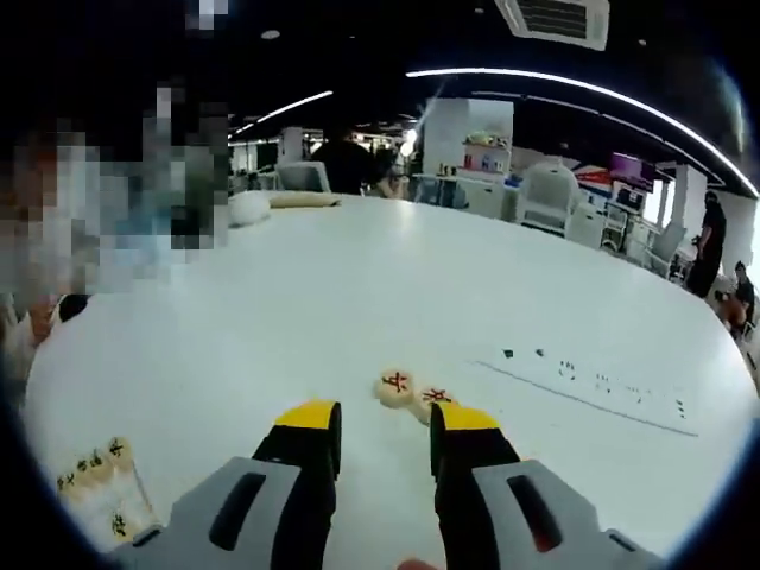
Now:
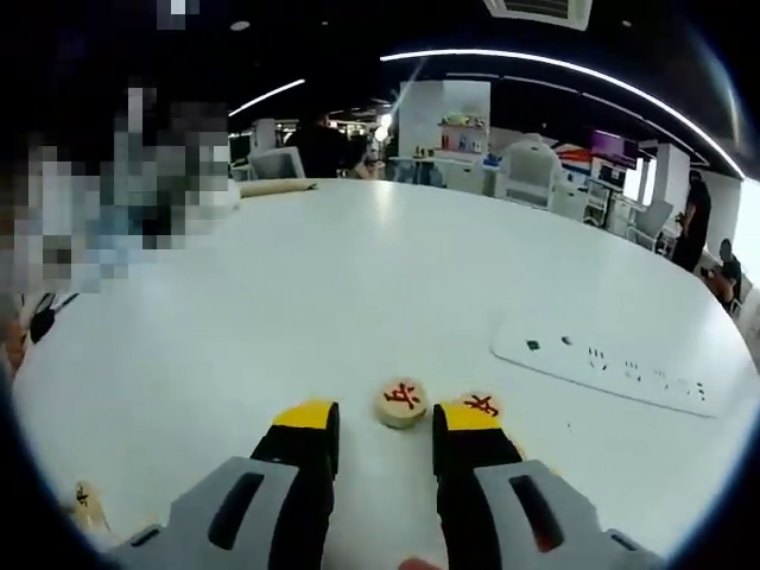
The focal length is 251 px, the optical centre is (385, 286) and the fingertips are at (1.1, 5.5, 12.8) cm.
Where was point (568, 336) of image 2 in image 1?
[543, 349]
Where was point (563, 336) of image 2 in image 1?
[538, 349]
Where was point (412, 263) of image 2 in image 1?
[418, 279]
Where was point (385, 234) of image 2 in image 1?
[401, 252]
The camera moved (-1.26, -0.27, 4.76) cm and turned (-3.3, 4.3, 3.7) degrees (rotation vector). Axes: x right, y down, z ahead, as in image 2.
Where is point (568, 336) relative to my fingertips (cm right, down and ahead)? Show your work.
Match in image 1: (543, 349)
Lens distortion: too large to triangulate
Depth by eye ~ 16.7 cm
Right of the camera ~ 15.4 cm
Down from the camera ~ 4.2 cm
From the fingertips = (right, down, depth) - fingertips = (15.4, 4.2, 16.7) - (1.1, 5.5, 12.8) = (14.3, -1.3, 3.9) cm
Between the fingers? no
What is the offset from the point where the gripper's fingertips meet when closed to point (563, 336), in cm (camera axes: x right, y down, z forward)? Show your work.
Match in image 1: (538, 349)
Lens distortion: too large to triangulate
Depth by eye ~ 16.6 cm
Right of the camera ~ 14.7 cm
Down from the camera ~ 4.1 cm
From the fingertips = (right, down, depth) - fingertips = (14.7, 4.1, 16.6) - (1.1, 5.5, 12.8) = (13.6, -1.4, 3.8) cm
Between the fingers? no
